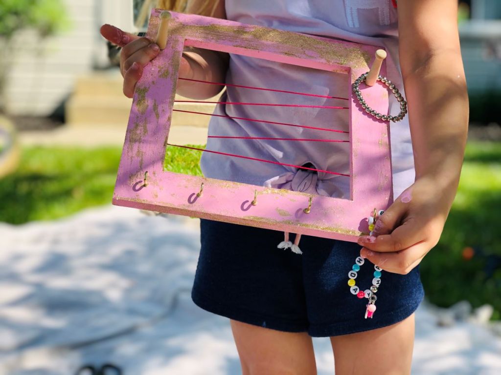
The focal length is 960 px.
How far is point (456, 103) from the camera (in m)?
1.062
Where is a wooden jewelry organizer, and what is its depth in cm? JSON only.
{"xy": [237, 195], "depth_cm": 104.3}
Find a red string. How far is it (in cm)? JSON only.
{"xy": [258, 159], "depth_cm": 114.4}
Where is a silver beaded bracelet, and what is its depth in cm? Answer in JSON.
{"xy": [373, 111], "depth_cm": 110.4}
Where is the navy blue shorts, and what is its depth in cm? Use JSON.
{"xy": [293, 283], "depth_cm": 121.4}
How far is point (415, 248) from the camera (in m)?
1.006
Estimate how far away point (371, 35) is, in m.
1.184
